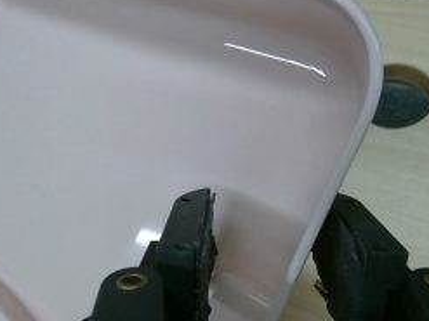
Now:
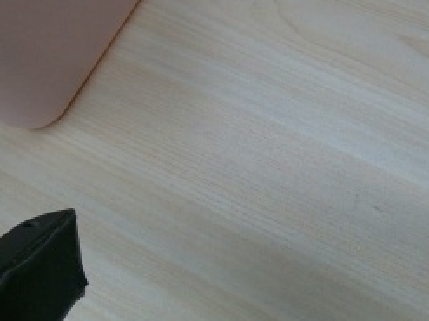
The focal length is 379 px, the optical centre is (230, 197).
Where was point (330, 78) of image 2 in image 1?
out of view
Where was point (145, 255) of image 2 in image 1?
out of view
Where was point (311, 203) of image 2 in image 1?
out of view
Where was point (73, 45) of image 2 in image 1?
out of view
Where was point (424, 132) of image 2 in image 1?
out of view
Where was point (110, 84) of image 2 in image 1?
out of view
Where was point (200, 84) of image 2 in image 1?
out of view
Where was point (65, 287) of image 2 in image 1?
on the gripper
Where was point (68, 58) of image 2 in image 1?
out of view
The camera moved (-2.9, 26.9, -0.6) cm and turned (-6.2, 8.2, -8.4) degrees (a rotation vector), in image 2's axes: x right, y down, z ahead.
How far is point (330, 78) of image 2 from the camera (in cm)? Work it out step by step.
In image 1: out of view, so can't triangulate
Estimated depth ~ 18.5 cm
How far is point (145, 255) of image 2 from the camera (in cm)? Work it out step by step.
In image 1: out of view, so can't triangulate
Estimated depth ~ 17.2 cm
